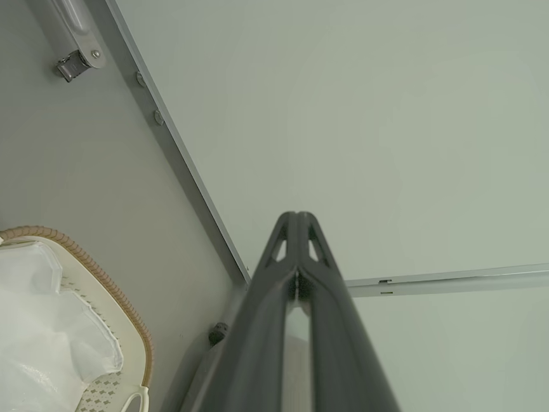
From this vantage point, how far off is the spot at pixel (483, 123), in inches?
Estimated at 22.4 inches.
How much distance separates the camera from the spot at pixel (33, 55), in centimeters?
Close to 51.2 centimeters.
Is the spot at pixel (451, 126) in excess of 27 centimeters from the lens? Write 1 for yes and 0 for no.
1
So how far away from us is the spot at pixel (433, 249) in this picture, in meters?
I'd estimate 0.773 meters.
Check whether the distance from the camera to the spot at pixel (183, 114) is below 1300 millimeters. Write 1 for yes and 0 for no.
1
